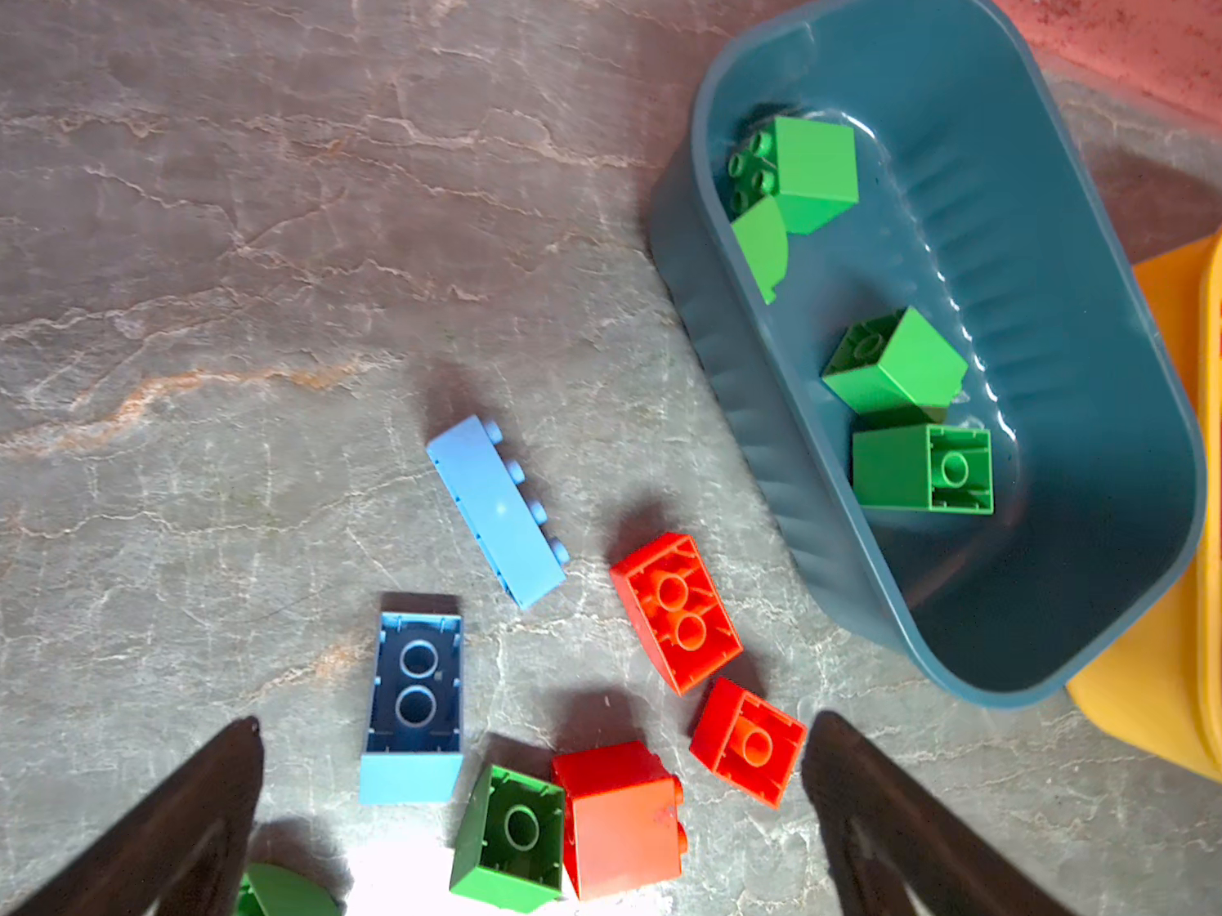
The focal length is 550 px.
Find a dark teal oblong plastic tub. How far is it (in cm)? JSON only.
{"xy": [978, 237], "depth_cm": 25.7}
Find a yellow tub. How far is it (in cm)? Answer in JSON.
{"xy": [1185, 713], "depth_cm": 22.2}
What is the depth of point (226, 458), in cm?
20.4
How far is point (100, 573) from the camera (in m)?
0.192
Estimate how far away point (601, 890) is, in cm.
18.9
